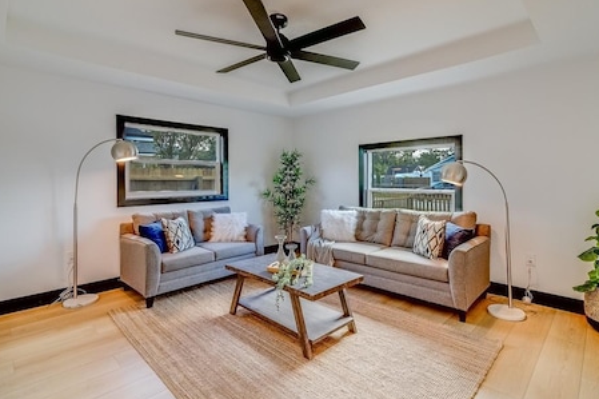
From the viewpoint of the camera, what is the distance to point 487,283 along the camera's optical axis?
10.9 ft

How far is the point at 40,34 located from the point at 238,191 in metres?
2.92

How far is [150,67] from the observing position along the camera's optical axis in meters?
3.49

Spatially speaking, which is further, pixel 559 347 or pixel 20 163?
pixel 20 163

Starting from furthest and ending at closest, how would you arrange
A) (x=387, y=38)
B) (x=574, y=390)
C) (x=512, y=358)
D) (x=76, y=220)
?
1. (x=76, y=220)
2. (x=387, y=38)
3. (x=512, y=358)
4. (x=574, y=390)

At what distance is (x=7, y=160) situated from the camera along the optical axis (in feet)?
10.9

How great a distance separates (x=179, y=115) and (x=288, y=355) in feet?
11.2

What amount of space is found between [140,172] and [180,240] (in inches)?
45.4

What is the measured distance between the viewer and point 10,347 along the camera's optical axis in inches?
105

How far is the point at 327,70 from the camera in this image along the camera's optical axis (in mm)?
3829

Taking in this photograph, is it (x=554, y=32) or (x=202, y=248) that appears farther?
(x=202, y=248)

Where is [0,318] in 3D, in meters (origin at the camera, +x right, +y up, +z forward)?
(-2.76, -1.09, 3.21)

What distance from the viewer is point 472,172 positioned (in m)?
3.64

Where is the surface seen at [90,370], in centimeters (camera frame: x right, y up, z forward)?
(-142, -116, 234)

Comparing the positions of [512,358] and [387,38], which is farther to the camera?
[387,38]

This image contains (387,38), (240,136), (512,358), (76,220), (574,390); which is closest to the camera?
(574,390)

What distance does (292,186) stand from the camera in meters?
5.34

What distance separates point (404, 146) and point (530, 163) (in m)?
1.48

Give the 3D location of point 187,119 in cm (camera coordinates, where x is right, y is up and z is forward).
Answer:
(-152, 112, 449)

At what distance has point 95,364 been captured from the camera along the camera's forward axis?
7.88ft

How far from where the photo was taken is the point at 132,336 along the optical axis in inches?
109

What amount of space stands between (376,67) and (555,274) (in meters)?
2.87

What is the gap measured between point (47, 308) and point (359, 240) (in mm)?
3404
